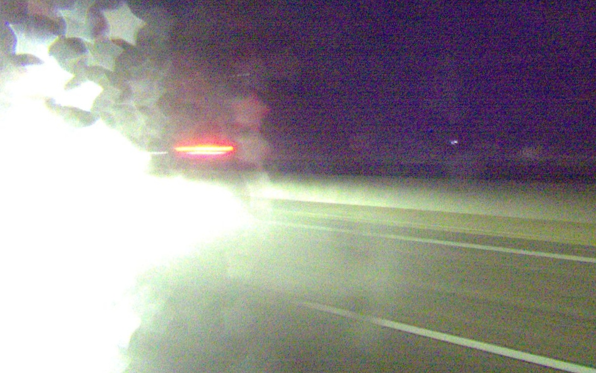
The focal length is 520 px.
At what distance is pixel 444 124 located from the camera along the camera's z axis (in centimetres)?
3532

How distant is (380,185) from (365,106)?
3050cm

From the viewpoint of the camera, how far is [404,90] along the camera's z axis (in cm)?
3632

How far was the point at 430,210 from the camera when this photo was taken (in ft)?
32.5

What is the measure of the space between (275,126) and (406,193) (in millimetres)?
31100

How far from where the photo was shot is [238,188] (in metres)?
13.2

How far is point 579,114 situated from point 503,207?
93.2 ft

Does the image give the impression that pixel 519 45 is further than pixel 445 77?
No

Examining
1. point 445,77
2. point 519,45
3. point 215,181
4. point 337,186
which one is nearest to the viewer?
point 337,186

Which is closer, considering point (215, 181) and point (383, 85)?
point (215, 181)

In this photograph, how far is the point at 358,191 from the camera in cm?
1089

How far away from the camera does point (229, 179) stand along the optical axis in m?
13.4

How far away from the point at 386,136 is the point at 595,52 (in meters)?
14.8

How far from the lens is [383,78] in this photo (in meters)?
36.2

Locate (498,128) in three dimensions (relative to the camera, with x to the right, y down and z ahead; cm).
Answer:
(1234, -349, 3238)

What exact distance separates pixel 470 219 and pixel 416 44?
25638 mm

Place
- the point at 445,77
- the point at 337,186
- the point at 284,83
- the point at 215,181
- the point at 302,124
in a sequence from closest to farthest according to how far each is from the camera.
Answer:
the point at 337,186
the point at 215,181
the point at 445,77
the point at 302,124
the point at 284,83

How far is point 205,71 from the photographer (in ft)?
219

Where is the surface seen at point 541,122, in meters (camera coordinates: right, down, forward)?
(14.48, -3.72, 31.35)

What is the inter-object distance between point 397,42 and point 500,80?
8.11 metres

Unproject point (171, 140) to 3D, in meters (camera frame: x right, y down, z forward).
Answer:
(-10.06, -3.55, 40.78)

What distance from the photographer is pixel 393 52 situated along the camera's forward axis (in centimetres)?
3556

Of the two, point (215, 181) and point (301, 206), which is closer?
point (301, 206)
